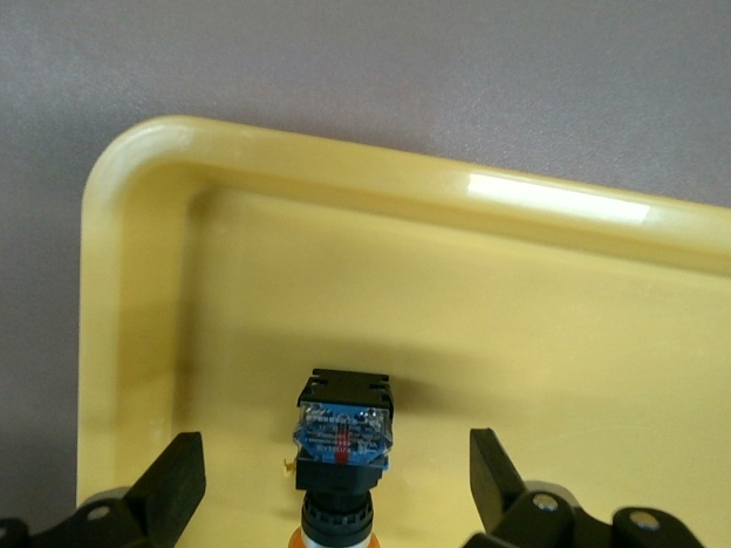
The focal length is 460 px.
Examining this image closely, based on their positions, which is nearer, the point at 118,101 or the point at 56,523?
the point at 118,101

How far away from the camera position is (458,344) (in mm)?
186

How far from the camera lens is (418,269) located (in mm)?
180

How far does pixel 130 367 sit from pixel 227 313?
0.140 feet

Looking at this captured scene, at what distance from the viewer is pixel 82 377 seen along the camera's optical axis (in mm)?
170

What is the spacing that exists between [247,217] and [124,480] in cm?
12.5

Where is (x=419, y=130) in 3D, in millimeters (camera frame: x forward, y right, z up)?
(168, 20, 53)

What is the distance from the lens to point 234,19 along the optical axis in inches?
6.45

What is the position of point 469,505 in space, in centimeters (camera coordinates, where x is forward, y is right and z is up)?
(20.1, 4.6, -10.4)

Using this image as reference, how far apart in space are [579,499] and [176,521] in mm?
165

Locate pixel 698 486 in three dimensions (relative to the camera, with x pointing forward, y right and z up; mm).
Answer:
(191, 142, -91)

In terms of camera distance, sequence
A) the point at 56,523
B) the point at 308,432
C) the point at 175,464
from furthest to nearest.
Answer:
the point at 56,523
the point at 308,432
the point at 175,464

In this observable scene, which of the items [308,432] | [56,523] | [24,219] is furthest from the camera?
[56,523]

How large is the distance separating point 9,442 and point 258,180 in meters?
0.176

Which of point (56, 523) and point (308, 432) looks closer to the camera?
point (308, 432)

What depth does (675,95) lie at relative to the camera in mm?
160

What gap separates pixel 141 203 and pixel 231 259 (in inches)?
1.55

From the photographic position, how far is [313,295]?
0.185 m

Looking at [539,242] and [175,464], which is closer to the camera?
[175,464]

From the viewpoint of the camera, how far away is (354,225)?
7.00 inches

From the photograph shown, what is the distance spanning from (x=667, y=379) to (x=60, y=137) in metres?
0.262

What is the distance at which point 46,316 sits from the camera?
0.195 meters

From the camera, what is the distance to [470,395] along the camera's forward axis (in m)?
0.190
